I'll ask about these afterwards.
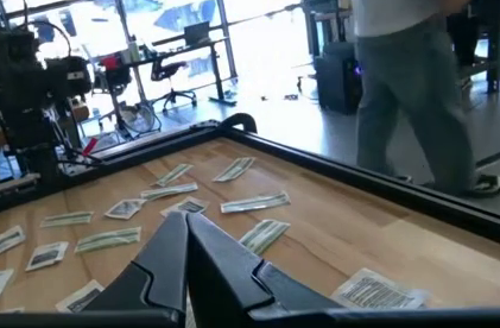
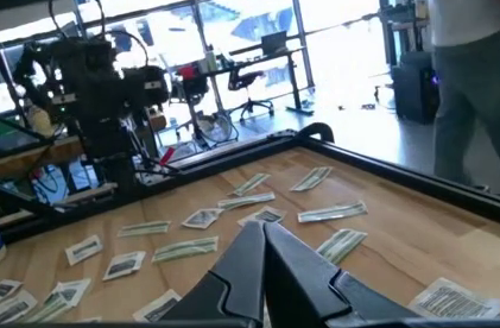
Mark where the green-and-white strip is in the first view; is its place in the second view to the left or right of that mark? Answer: Right
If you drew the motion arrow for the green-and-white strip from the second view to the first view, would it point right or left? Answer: Left
